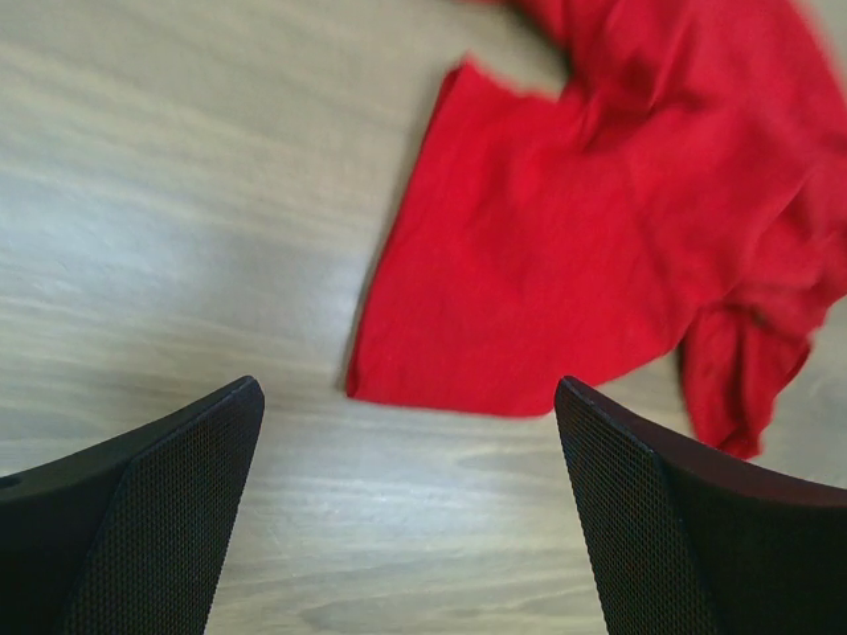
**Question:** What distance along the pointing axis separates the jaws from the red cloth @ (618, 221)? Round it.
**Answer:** 12 centimeters

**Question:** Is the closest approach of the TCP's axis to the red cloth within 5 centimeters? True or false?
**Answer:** false

